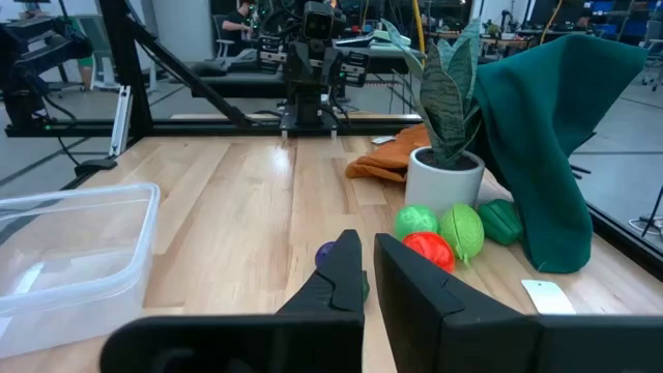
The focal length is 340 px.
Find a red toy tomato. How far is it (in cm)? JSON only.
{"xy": [425, 242], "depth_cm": 32.1}
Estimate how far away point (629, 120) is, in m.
4.330
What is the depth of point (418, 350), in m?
0.066
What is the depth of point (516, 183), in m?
0.396
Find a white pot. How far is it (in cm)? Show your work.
Position in the image: (438, 188)
Endpoints: (408, 177), (478, 187)
Size in the image = sqrt((478 - 408)**2 + (187 - 177)**2) = 71 px
True size ~ 8.9 cm
Distance from the camera = focal length * true size / size in the image = 340 * 8.9 / 71 = 42.6 cm
